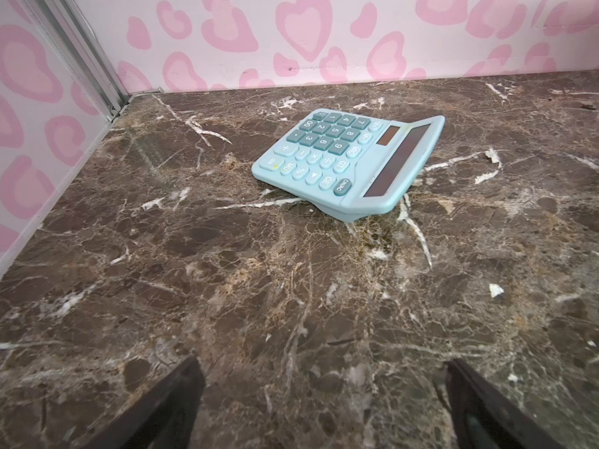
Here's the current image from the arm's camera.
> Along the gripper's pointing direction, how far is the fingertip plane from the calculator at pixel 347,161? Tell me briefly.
The axial distance from the jaws to the calculator at pixel 347,161 is 0.155 metres.
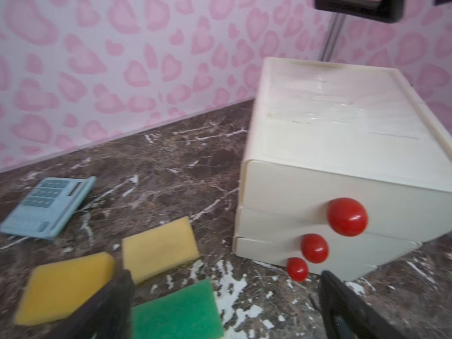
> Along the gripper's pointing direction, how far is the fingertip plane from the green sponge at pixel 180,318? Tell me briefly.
The axial distance from the jaws to the green sponge at pixel 180,318 is 0.085 metres.
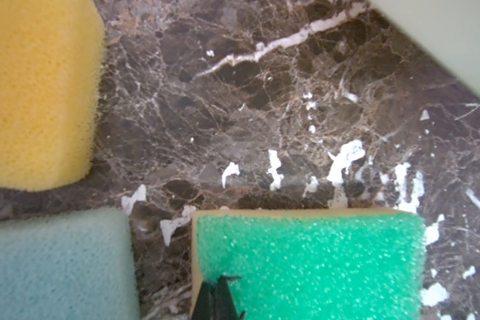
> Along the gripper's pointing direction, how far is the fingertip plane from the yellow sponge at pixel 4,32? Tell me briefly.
The axial distance from the jaws to the yellow sponge at pixel 4,32 is 0.015 metres.
